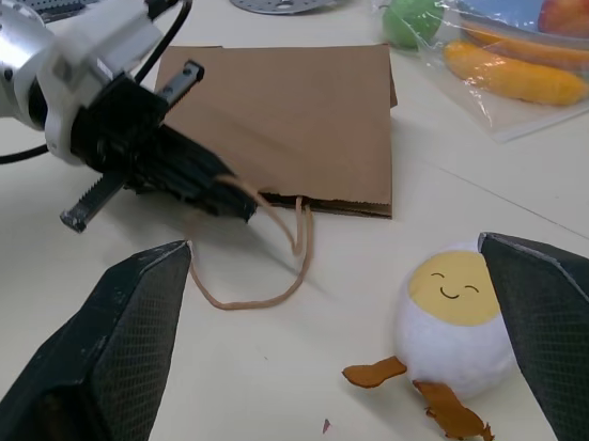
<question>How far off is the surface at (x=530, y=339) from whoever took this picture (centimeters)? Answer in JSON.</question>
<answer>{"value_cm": 8}</answer>
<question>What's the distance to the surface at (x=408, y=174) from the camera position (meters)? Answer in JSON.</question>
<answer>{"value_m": 0.35}</answer>
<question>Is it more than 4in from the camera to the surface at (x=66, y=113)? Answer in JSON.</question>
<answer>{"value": true}</answer>
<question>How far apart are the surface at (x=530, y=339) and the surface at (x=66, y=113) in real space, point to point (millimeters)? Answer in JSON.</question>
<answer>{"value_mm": 230}</answer>
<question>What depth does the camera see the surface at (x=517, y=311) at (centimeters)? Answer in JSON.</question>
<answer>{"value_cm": 9}</answer>
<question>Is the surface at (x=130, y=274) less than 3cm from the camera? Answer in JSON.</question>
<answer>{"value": false}</answer>
